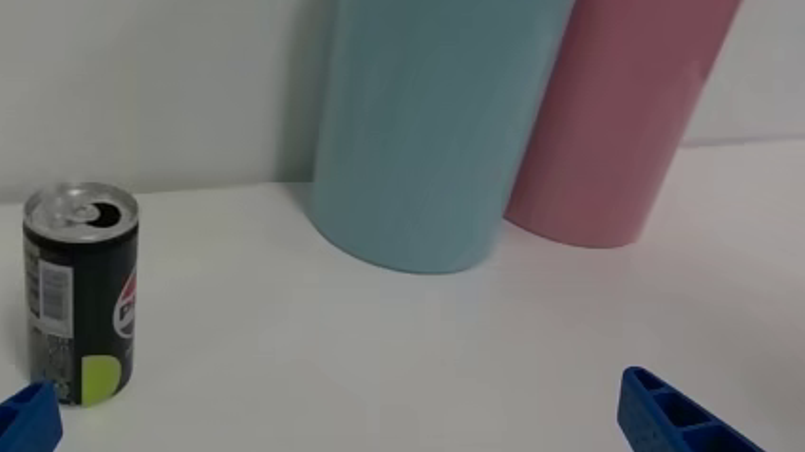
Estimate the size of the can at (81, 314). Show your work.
True size: about 11.1 cm
Edge pixels: (81, 185), (81, 405)
Size in pixels = 405 - 185 = 220 px
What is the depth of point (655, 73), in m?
0.546
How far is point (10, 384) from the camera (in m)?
0.382
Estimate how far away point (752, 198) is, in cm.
77.0
